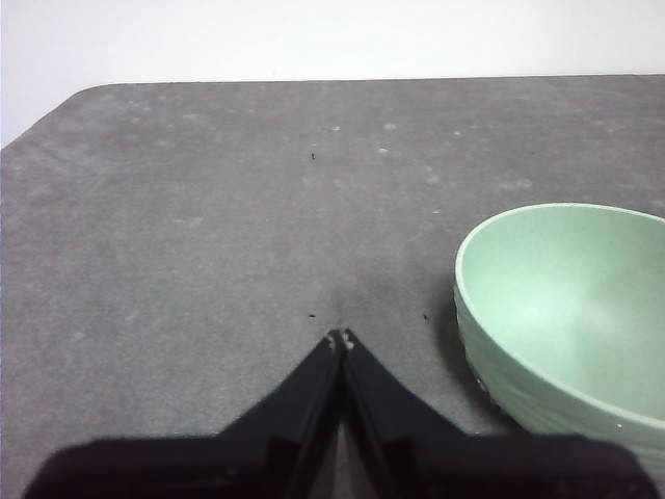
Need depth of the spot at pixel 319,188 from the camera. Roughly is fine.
0.45 m.
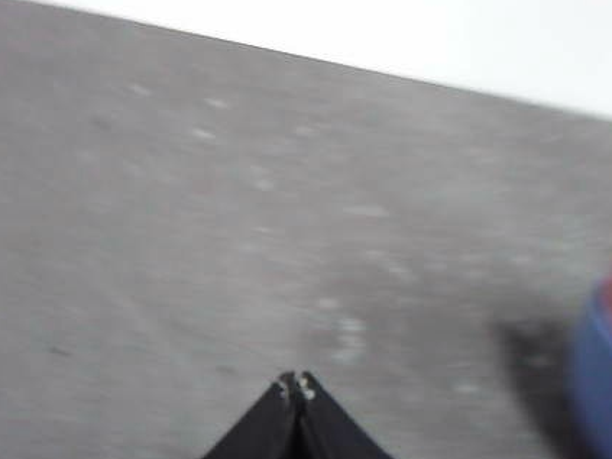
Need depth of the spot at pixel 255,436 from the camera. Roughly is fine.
0.10 m.
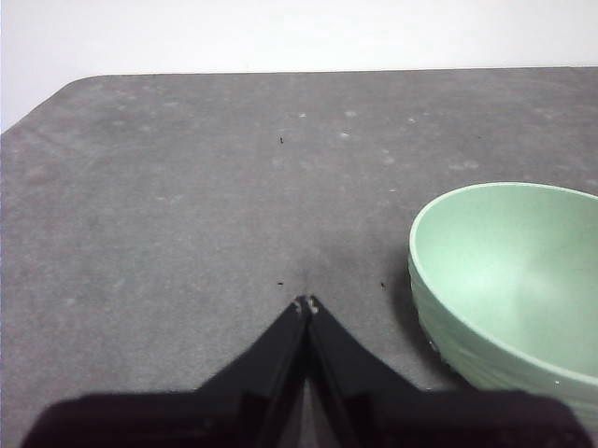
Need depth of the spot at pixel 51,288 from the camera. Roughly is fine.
0.30 m.
